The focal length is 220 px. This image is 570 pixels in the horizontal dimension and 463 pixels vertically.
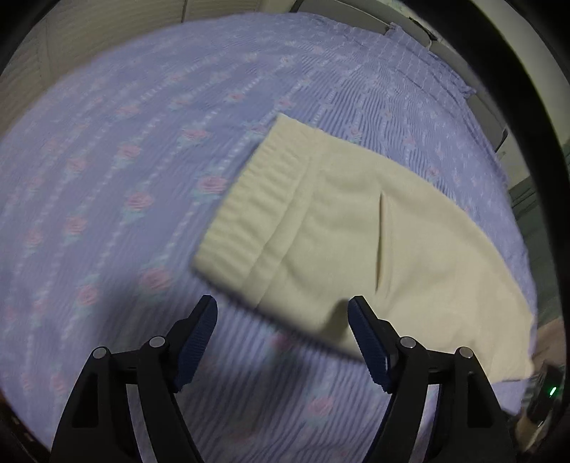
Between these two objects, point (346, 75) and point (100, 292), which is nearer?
point (100, 292)

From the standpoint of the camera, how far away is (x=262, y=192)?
0.15 m

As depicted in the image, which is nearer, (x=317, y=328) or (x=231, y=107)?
(x=317, y=328)

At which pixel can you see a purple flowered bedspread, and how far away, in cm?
(124, 177), 16.3 cm

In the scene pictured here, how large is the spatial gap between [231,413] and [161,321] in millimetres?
85

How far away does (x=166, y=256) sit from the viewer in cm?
15.4

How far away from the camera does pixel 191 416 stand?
0.361 ft

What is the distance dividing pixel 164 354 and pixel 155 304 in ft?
0.29

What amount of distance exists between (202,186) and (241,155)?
5.2 cm

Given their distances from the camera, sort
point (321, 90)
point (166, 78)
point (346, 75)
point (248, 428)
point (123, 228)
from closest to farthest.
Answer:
point (248, 428) < point (123, 228) < point (166, 78) < point (321, 90) < point (346, 75)

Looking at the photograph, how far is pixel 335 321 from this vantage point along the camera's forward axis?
13.6 cm

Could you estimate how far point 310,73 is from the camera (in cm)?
31.6

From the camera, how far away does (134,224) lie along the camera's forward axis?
0.15 m

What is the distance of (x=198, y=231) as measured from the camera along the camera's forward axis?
0.17 m

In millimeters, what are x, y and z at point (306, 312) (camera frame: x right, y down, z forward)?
(15, 45, 135)

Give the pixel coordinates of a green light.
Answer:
(552, 391)

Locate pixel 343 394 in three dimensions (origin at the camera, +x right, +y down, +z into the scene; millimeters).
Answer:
(51, 128, 146)

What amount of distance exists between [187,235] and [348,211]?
13.1cm

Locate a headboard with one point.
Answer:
(356,21)

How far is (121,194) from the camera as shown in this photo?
15.8cm
